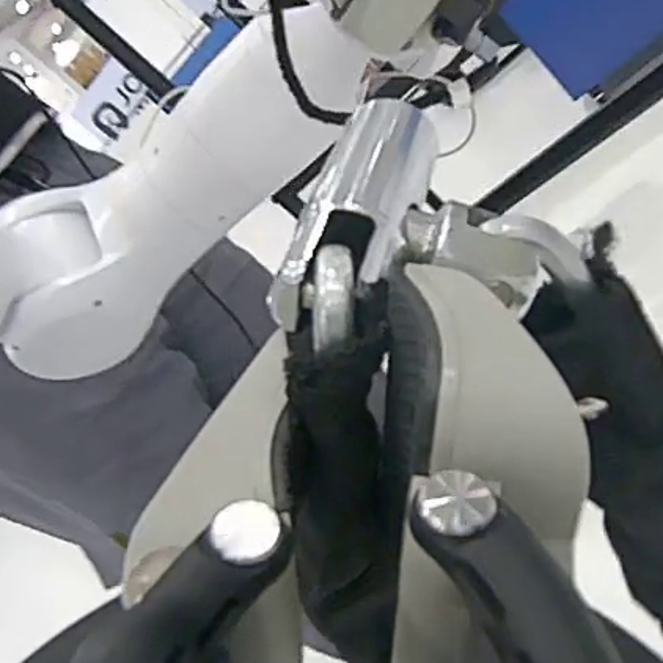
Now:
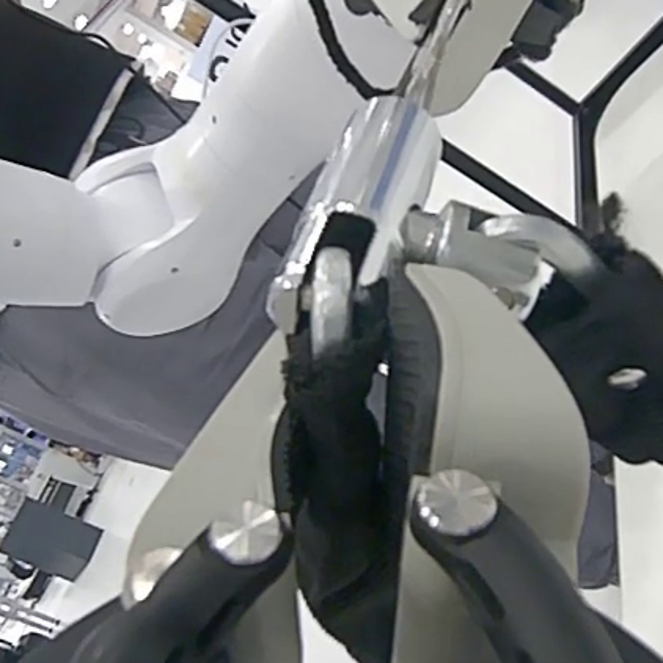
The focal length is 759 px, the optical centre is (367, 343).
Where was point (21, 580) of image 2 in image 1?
out of view
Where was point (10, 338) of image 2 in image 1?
out of view
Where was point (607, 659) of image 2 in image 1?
on the gripper
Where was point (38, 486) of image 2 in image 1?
out of view
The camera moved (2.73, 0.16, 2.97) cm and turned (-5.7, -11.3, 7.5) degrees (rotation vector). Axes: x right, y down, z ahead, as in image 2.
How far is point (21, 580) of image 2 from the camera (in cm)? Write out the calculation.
In image 1: out of view, so can't triangulate
Depth ≈ 378.0 cm
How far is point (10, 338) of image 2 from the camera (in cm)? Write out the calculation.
In image 1: out of view, so can't triangulate
Depth ≈ 66.8 cm
